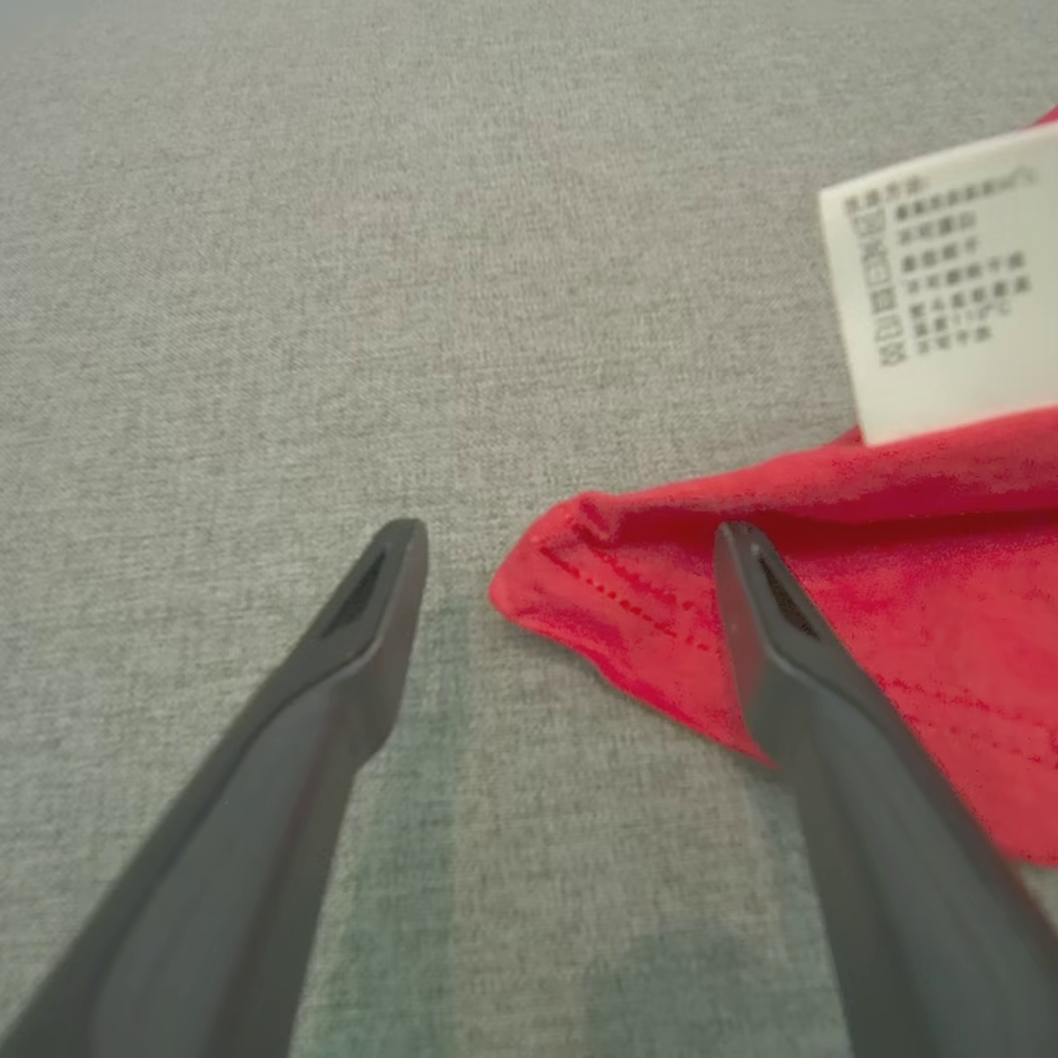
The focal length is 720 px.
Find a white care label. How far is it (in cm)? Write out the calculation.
Position in the image: (963, 278)
Endpoints: (938, 152), (991, 416)
Span in the image = √((991 - 938)² + (416 - 152)²) = 269 px
Physical span ≈ 3.2 cm
Depth = focal length × physical span / span in the image = 720 × 3.2 / 269 = 8.6 cm
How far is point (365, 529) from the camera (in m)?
0.128
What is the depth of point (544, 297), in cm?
15.4
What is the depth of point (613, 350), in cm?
14.5
